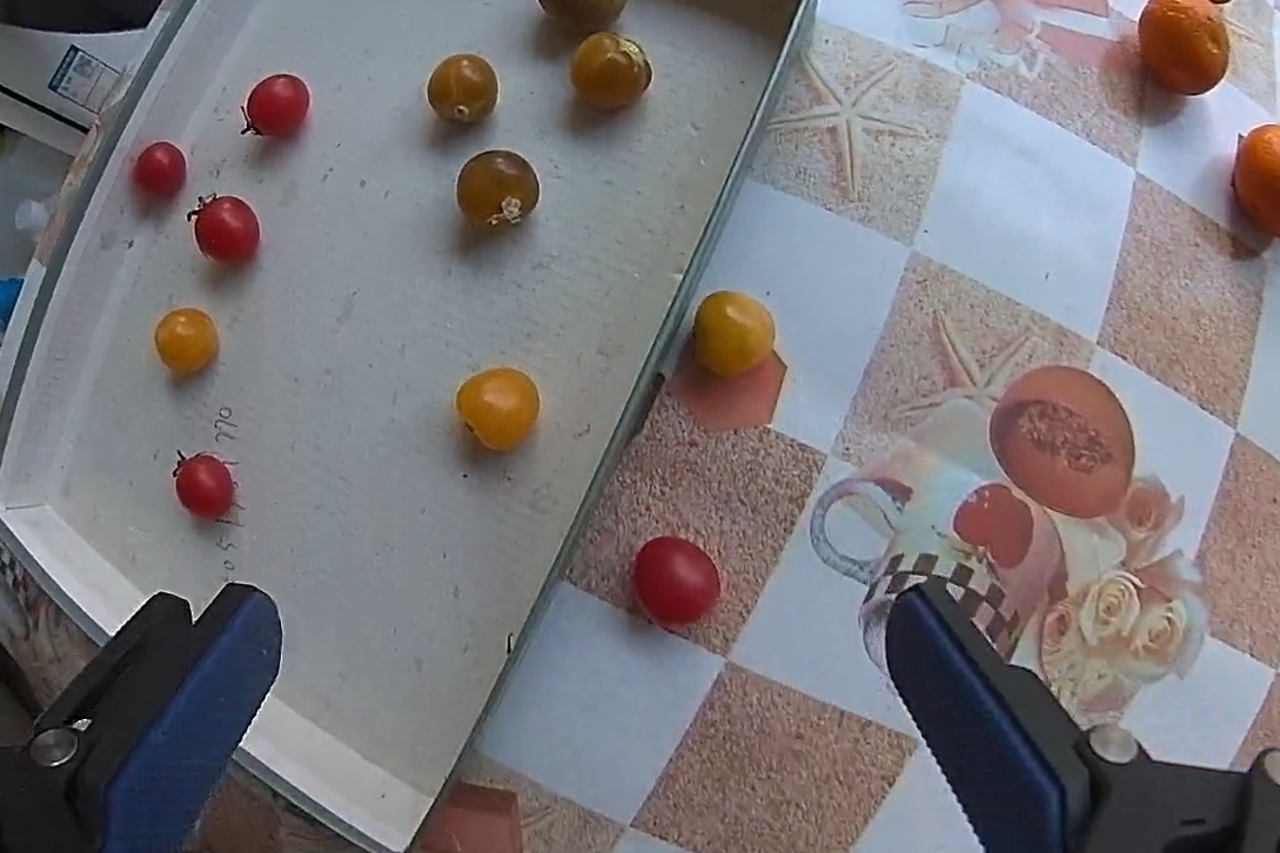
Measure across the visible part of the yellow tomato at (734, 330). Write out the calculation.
Actual size ≈ 2.2 cm
Edges: (734, 291), (734, 376)
Size in the image = 376 − 291 = 85 px
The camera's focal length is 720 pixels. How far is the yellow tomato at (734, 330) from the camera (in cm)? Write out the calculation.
Depth = focal length × actual size / size in the image = 720 × 2.2 / 85 = 18.6 cm
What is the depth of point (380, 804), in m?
0.188
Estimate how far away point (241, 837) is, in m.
0.208
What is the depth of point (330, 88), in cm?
22.7
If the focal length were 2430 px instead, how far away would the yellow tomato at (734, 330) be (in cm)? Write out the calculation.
Depth = focal length × actual size / size in the image = 2430 × 2.2 / 85 = 62.9 cm
